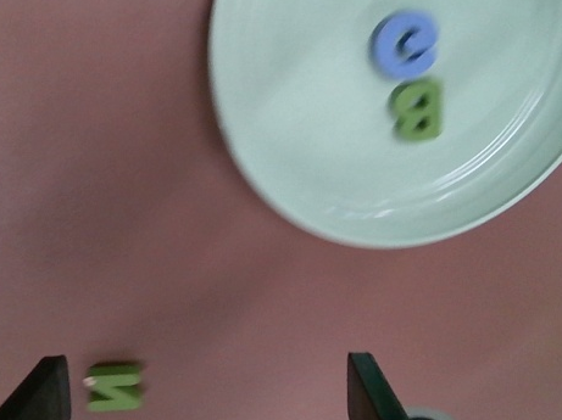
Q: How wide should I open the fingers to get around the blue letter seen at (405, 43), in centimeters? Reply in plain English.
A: Edge to edge, the blue letter seen at (405, 43) spans 2.9cm.
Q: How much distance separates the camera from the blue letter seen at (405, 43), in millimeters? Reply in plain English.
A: The blue letter seen at (405, 43) has a depth from the camera of 217mm.
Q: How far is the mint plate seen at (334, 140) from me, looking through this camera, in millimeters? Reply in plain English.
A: The mint plate seen at (334, 140) appears at a camera distance of 239mm.
